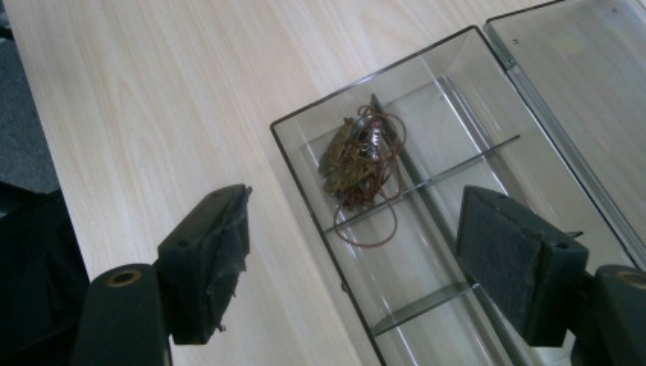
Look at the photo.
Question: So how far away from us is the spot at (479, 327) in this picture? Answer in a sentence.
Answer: It's roughly 187 mm from the lens.

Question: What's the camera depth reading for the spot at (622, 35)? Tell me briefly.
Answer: Around 207 mm.

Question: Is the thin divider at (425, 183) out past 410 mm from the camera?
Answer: no

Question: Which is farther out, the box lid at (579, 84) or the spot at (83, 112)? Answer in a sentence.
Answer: I think the spot at (83, 112).

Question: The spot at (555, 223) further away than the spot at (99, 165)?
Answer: no

